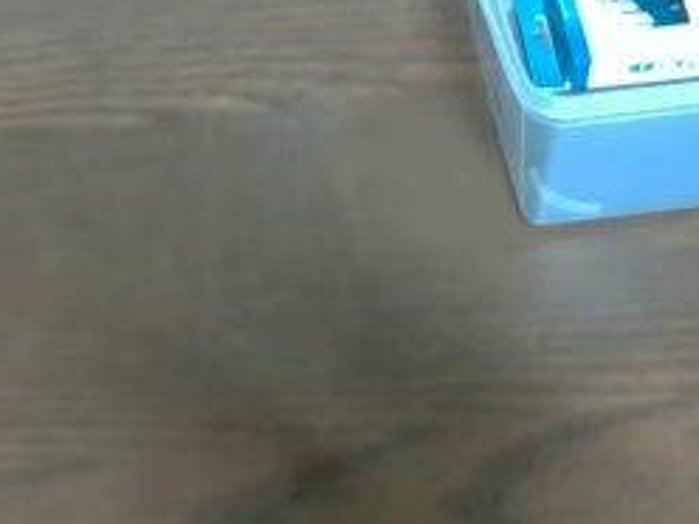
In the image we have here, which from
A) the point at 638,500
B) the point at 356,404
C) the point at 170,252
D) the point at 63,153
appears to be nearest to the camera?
the point at 638,500

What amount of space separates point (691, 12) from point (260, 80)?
22.0 centimetres

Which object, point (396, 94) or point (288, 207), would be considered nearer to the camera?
point (288, 207)

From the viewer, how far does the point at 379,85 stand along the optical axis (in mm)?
477

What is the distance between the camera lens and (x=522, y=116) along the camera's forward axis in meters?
0.359

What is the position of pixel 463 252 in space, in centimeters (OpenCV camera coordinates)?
(5.2, -0.4, 42.1)

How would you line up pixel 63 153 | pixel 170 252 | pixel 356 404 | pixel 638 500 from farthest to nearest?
pixel 63 153 > pixel 170 252 > pixel 356 404 > pixel 638 500

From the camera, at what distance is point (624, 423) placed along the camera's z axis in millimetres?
372

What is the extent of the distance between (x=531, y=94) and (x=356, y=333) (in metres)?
0.130

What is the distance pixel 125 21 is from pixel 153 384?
0.228 metres

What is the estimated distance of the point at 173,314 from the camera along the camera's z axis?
415 millimetres

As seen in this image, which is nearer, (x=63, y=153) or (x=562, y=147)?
(x=562, y=147)

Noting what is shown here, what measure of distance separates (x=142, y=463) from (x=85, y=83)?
0.726 feet

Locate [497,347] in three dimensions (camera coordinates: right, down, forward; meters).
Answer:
(0.064, 0.037, 0.394)

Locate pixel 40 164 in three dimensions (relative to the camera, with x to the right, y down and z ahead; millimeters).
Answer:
(-157, -49, 467)

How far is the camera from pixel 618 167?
0.374 meters

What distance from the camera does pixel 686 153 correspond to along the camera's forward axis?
1.212 ft

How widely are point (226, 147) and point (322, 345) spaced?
0.123 meters

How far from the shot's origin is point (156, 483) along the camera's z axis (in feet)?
1.227

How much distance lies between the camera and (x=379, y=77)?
480mm

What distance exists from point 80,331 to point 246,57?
0.175m

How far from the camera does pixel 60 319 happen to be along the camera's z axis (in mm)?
418

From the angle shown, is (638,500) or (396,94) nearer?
(638,500)
